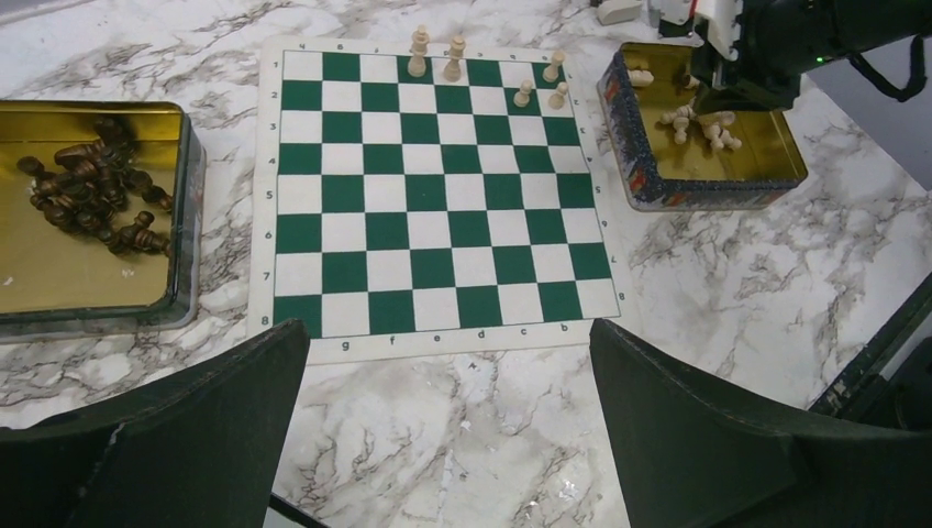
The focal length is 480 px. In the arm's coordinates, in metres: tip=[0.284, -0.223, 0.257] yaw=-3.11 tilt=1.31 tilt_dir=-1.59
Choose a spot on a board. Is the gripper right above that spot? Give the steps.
Board: pixel (437, 230)
Where the gripper would land: (403, 425)
Gap right in the picture ≈ 0.021 m
Gap up in the picture ≈ 0.166 m
Picture right, in the arm's axes = (cos(yaw), sin(yaw)) = (cos(-3.11), sin(-3.11)) = (-1.000, -0.032)
Picture up, in the arm's axes = (-sin(yaw), cos(yaw)) = (0.032, -1.000)
Move = gap right × picture right + gap up × picture up = 0.021 × (-1.000, -0.032) + 0.166 × (0.032, -1.000) = (-0.016, -0.167) m
Goal = tip + move = (0.284, -0.223) + (-0.016, -0.167) = (0.268, -0.390) m
Distance to move = √((-0.016)² + (-0.167)²) = 0.168 m
Lined up (within 0.02 m)? 0.168 ≥ 0.02, so no
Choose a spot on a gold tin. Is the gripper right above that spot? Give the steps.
Gold tin: pixel (79, 290)
Where the gripper would land: (403, 425)
Gap right in the picture ≈ -0.247 m
Gap up in the picture ≈ 0.092 m
Picture right, in the arm's axes = (cos(yaw), sin(yaw)) = (cos(-3.11), sin(-3.11)) = (-1.000, -0.032)
Picture up, in the arm's axes = (-sin(yaw), cos(yaw)) = (0.032, -1.000)
Move = gap right × picture right + gap up × picture up = -0.247 × (-1.000, -0.032) + 0.092 × (0.032, -1.000) = (0.250, -0.084) m
Goal = tip + move = (0.284, -0.223) + (0.250, -0.084) = (0.534, -0.307) m
Distance to move = √(0.250² + (-0.084)²) = 0.264 m
Lined up (within 0.02 m)? 0.264 ≥ 0.02, so no
